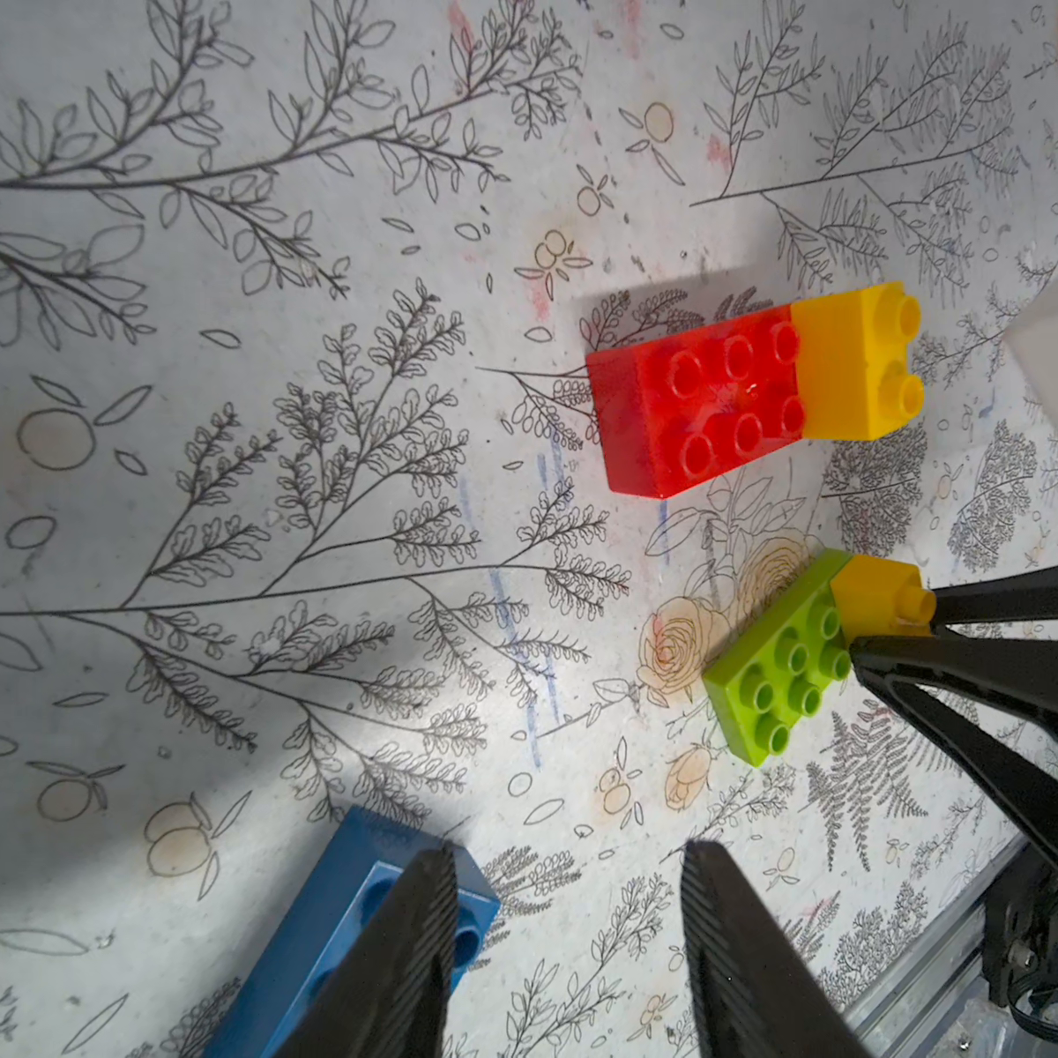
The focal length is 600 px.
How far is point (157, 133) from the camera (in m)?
0.092
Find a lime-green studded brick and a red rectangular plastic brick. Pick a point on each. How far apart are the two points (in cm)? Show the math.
Lime-green studded brick: pixel (782, 663), depth ≈ 17.4 cm
Red rectangular plastic brick: pixel (694, 398), depth ≈ 13.2 cm
Offset in the image plane ≈ 7.2 cm
Depth offset = 17.4 − 13.2 = 4.2 cm
Distance = √(offset in the image plane² + depth offset²) = √(7.2² + 4.2²) = 8.3 cm
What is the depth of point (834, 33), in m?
0.166
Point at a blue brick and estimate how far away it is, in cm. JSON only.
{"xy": [370, 850], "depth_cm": 11.1}
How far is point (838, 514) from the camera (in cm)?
19.7
